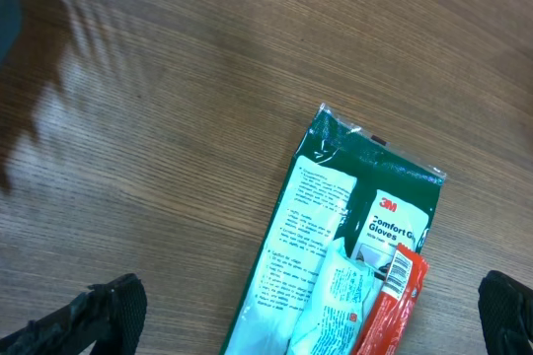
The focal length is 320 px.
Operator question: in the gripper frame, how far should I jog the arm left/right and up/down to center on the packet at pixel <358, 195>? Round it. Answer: right: 0.04m, down: 0.06m
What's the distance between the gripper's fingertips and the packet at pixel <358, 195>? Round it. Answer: 0.17m
